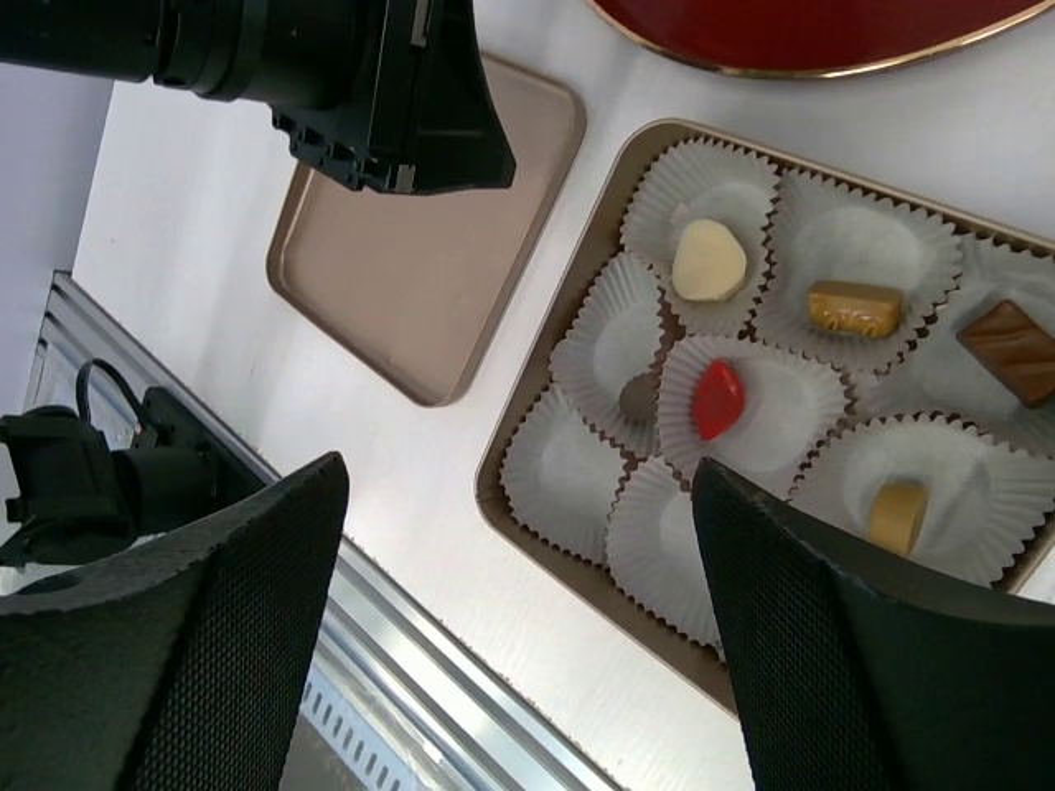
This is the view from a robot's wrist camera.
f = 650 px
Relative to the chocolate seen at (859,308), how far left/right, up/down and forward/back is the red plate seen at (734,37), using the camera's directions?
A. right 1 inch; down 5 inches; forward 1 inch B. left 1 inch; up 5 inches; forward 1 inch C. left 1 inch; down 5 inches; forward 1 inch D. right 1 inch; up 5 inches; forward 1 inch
B
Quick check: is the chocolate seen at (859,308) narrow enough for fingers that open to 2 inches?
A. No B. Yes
B
